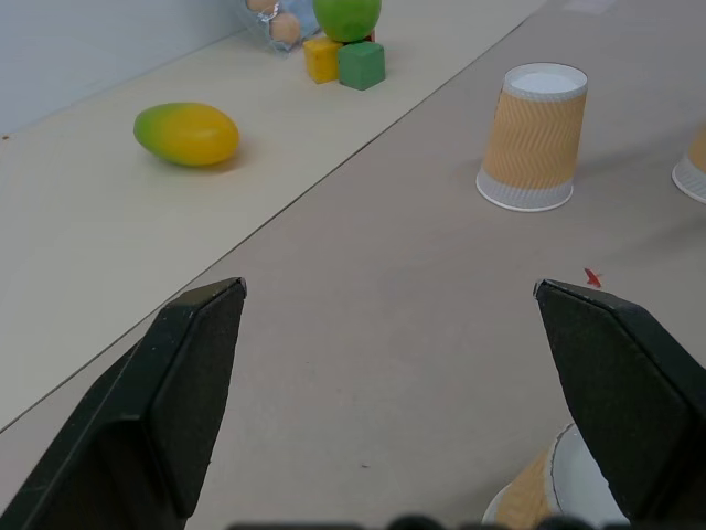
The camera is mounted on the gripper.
point (x=642, y=435) z distance from camera - 0.07 m
point (x=656, y=457) depth from viewpoint - 0.06 m
lens-to-point (x=669, y=148) distance - 0.36 m
point (x=217, y=375) depth value - 0.08 m
depth at point (x=216, y=172) - 0.41 m
Euclidean point (x=642, y=435)–point (x=534, y=118) - 0.26 m
point (x=534, y=118) camera range - 0.28 m
distance point (x=217, y=375) to point (x=656, y=457) - 0.07 m
